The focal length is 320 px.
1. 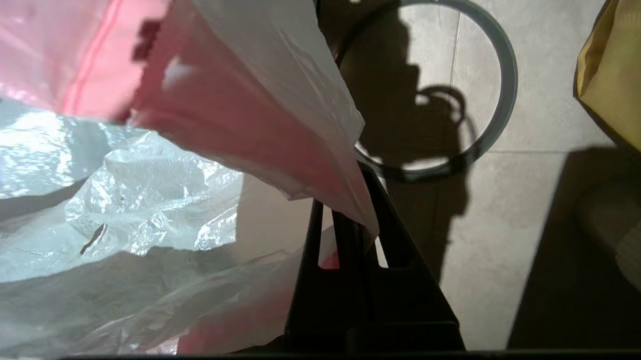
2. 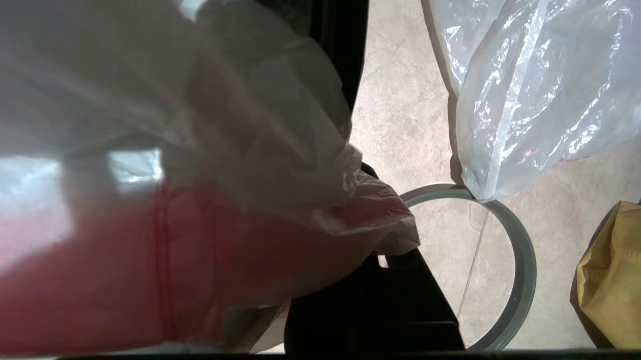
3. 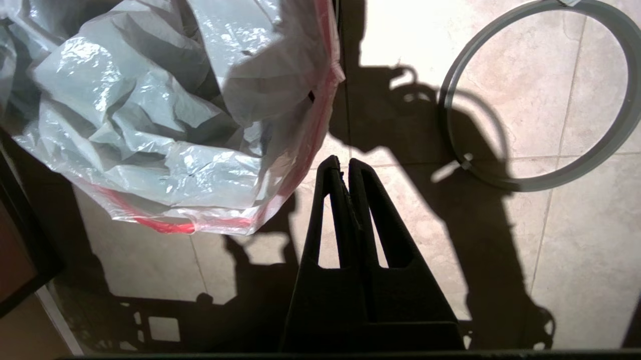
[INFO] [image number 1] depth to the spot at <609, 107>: 38.6 cm
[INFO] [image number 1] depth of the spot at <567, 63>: 41.7 cm
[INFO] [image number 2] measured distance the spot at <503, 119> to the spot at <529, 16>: 9.4 cm
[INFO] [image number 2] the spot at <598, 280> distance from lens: 41.4 cm
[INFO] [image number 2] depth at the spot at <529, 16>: 29.3 cm
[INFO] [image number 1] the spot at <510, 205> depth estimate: 50.5 cm
